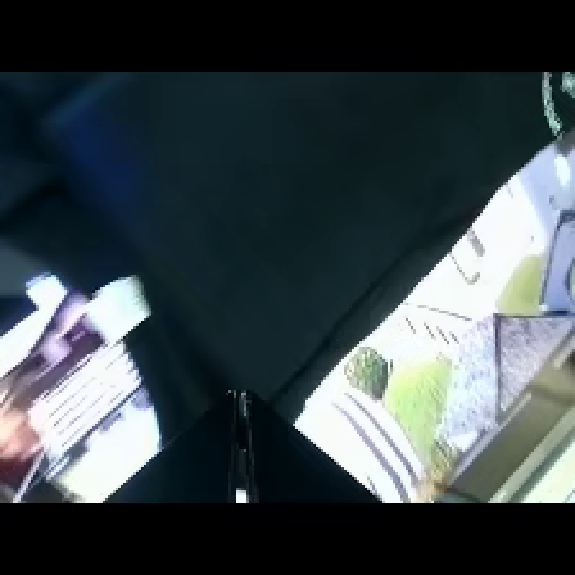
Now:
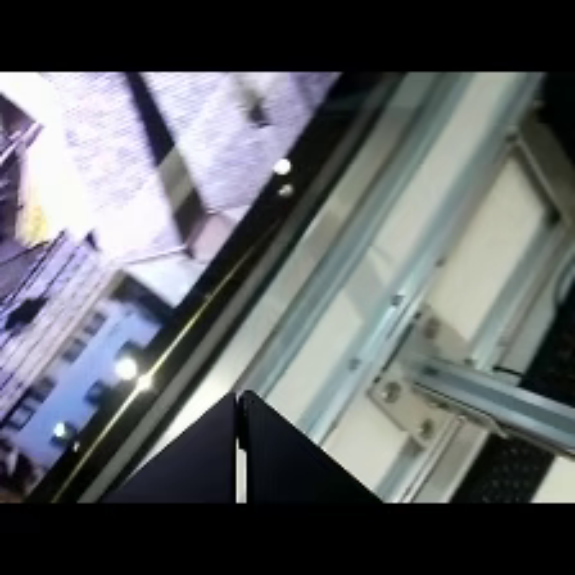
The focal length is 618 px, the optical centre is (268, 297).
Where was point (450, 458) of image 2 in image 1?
out of view
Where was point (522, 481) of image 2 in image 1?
out of view
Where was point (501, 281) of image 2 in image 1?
out of view
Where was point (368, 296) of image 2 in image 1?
out of view
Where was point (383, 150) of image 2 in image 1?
out of view
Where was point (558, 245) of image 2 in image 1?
out of view
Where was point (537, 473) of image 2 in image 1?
out of view
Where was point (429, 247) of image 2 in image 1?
out of view
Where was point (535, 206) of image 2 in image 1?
out of view
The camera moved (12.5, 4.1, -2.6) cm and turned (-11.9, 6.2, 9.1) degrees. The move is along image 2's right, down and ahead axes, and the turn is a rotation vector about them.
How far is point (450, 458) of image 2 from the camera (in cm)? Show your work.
In image 1: out of view, so can't triangulate
Estimated depth ≈ 58.0 cm
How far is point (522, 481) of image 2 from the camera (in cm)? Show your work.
In image 1: out of view, so can't triangulate
Estimated depth ≈ 61.0 cm
